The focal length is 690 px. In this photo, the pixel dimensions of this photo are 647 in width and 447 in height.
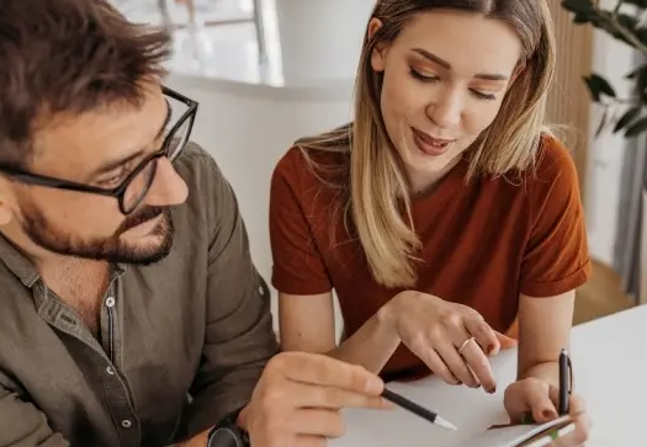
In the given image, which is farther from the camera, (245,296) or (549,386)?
(245,296)

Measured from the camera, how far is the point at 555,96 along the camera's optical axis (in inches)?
55.8

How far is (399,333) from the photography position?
95 centimetres

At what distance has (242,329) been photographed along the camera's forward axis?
41.7 inches

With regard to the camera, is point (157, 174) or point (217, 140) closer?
point (157, 174)

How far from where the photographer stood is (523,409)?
0.89 metres

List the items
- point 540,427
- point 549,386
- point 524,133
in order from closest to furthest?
point 540,427 → point 549,386 → point 524,133

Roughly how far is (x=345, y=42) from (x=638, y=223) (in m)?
1.28

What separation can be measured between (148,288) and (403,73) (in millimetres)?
472

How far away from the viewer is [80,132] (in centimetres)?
75

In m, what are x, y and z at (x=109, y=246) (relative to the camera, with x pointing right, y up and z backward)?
(-0.26, -0.03, -0.84)

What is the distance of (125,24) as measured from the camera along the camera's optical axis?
31.5 inches

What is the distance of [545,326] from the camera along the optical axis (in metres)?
1.07

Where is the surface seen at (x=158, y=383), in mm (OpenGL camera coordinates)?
(-242, -235, -1011)

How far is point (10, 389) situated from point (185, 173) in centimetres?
37

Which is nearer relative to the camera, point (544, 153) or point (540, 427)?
point (540, 427)

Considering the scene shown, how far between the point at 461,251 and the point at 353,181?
0.22 metres

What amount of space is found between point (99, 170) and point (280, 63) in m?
1.48

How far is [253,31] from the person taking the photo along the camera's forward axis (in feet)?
9.38

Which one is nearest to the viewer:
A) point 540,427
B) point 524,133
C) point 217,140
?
point 540,427

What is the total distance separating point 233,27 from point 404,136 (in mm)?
2095

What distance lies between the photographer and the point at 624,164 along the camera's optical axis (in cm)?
247

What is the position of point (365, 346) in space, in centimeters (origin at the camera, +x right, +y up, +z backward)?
(6, -18, -101)
